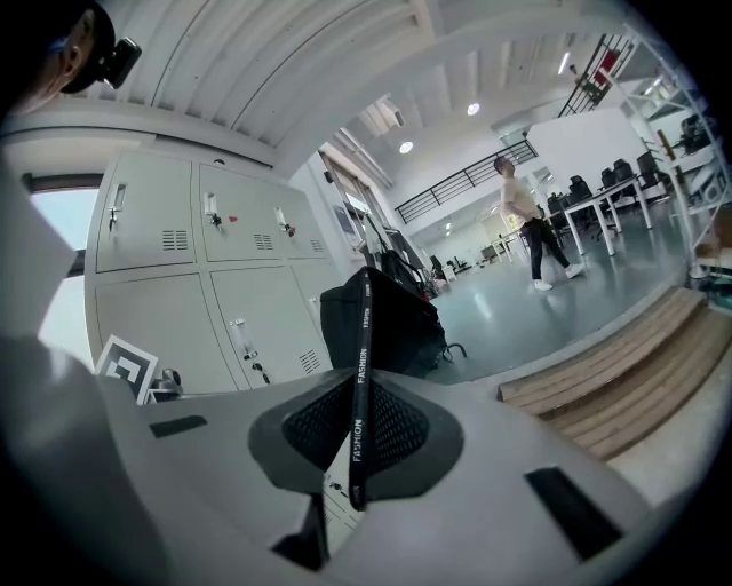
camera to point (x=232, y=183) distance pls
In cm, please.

It's 52 cm away.

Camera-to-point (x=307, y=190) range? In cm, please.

Approximately 182 cm.

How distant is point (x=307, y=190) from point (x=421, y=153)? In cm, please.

575 cm or so.

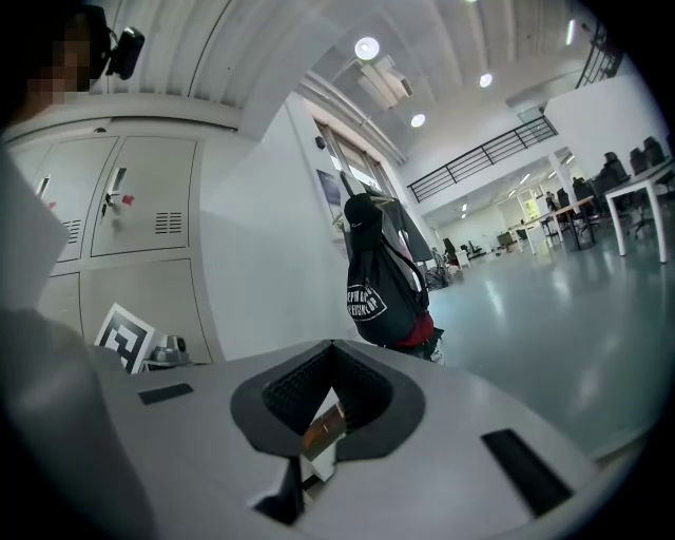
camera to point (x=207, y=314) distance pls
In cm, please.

It's 30 cm away.

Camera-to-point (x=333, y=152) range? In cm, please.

Approximately 284 cm.

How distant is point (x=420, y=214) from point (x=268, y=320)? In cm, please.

591 cm or so.

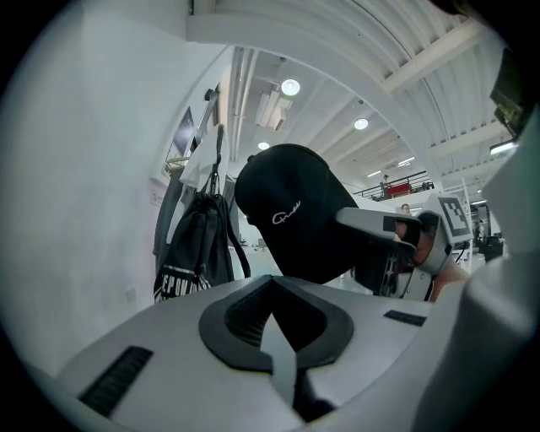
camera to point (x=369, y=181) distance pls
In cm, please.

It's 662 cm away.

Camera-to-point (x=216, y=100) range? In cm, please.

Approximately 264 cm.

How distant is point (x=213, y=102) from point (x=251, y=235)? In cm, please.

569 cm or so.

